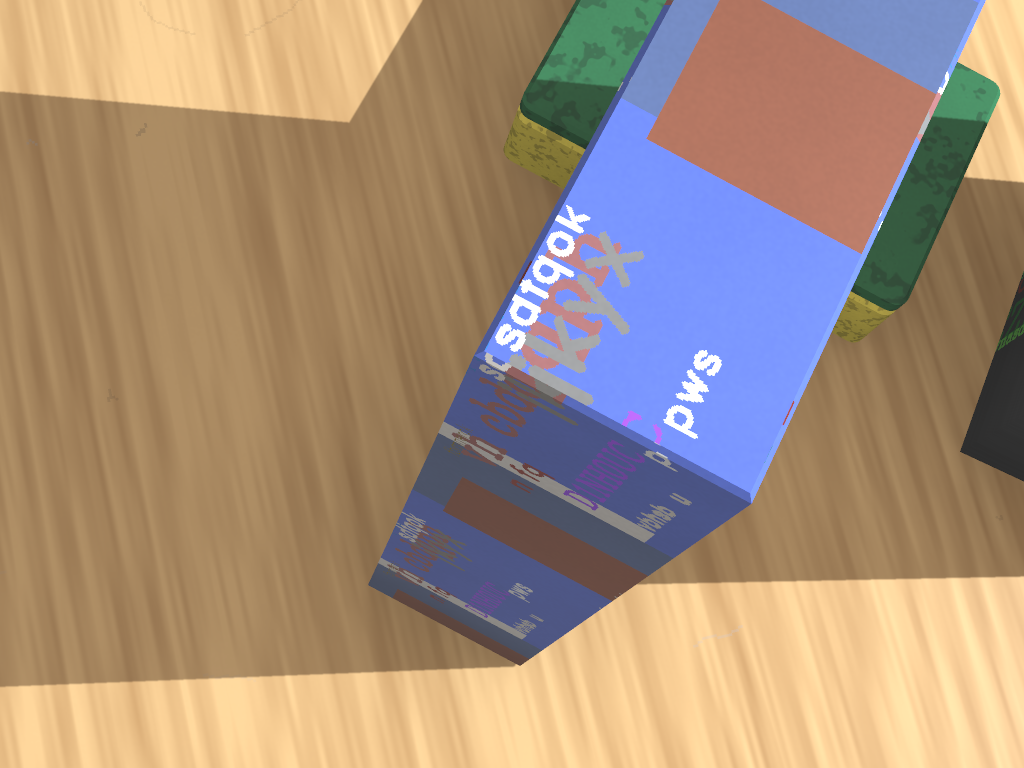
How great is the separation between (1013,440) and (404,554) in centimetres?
14.2

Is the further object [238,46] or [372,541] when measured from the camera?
[238,46]

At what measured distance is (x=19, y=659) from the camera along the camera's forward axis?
0.341 m

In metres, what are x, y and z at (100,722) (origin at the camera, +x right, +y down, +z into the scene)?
(-0.083, 0.068, 0.340)

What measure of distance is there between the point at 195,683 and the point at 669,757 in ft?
0.329

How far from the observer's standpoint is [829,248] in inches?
8.03

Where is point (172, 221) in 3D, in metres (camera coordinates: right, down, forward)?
(-0.075, -0.036, 0.371)

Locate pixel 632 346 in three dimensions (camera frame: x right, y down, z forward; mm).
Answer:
(14, -4, 197)

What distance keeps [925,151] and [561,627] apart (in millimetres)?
143

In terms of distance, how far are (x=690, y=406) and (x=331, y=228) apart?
19.4 centimetres

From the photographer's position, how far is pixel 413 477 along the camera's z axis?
36.3cm

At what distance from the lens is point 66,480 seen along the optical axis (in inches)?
13.85

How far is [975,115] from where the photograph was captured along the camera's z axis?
0.375 metres

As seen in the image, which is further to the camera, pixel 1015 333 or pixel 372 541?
pixel 1015 333

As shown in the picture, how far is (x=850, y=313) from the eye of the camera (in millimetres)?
373

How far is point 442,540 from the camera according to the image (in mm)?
285

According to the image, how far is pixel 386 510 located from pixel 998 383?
5.53 inches

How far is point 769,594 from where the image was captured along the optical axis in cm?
36.9

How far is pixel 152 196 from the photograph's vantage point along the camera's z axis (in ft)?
1.219
